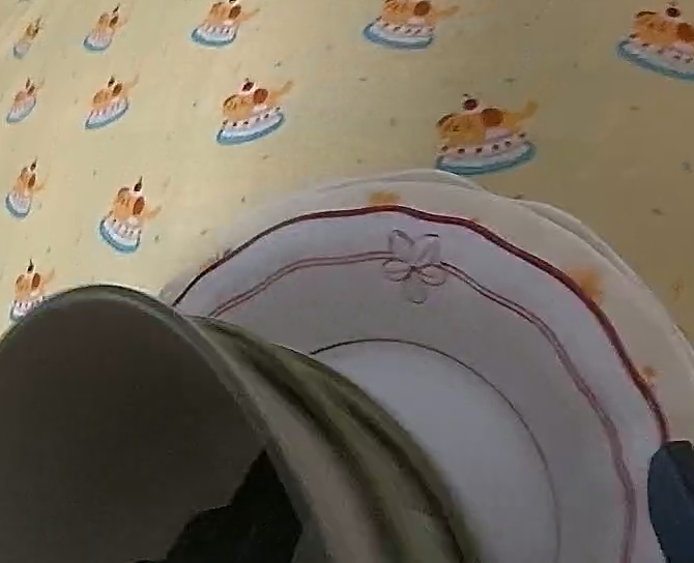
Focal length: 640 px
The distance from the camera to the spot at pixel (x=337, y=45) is 282 mm.
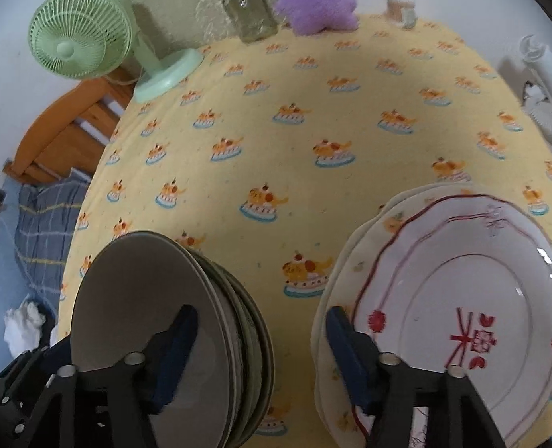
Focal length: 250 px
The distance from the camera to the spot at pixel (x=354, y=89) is 253 mm.
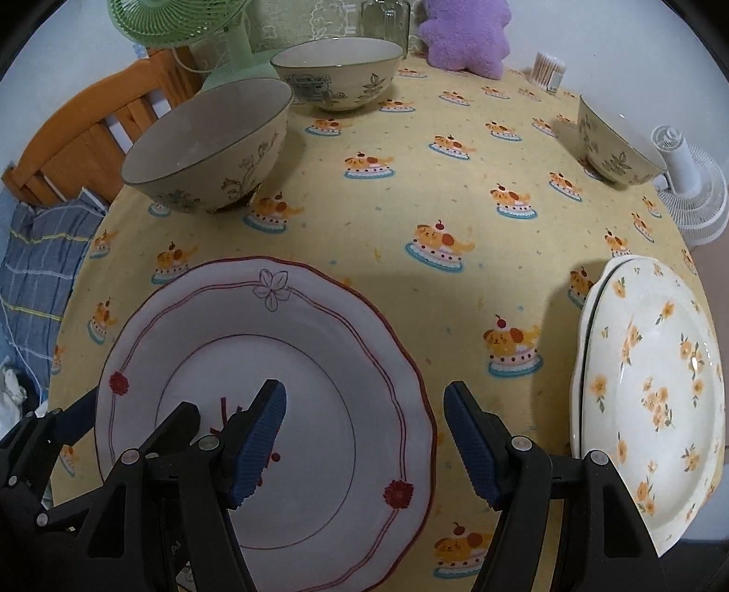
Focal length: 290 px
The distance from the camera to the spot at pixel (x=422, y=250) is 174 mm.
